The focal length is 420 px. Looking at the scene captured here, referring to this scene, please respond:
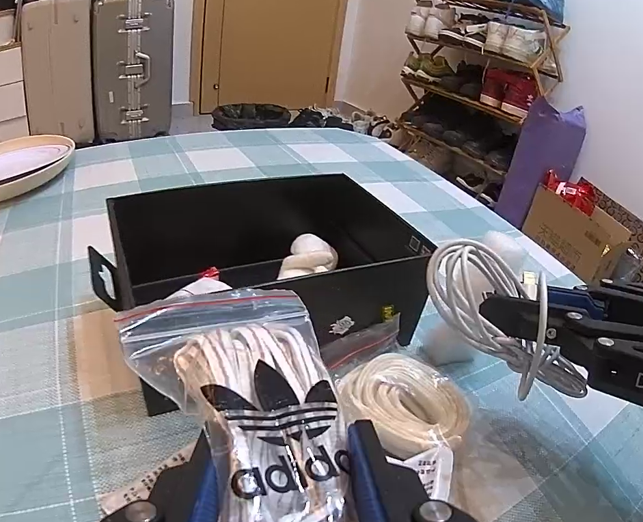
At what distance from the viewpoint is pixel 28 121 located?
1408mm

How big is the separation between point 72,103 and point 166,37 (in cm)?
48.2

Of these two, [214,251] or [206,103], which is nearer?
[214,251]

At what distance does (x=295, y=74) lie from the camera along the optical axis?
8.036 feet

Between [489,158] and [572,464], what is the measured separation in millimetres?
1460

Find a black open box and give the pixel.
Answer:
[265,223]

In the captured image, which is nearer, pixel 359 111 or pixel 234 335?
pixel 234 335

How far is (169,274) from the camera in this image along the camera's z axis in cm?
29.0

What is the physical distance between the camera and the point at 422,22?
1529 mm

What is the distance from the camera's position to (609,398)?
0.865ft

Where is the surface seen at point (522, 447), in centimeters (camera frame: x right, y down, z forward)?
(12.6, 10.8, 21.7)

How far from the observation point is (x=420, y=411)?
21.4 centimetres

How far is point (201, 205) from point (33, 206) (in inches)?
9.60

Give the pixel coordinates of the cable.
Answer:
[477, 299]

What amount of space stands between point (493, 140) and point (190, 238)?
60.78 inches

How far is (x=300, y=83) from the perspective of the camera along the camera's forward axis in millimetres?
2506

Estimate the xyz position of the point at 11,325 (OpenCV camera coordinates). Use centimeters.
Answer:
(-21.3, 3.7, 23.0)

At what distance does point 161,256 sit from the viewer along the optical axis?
0.28m
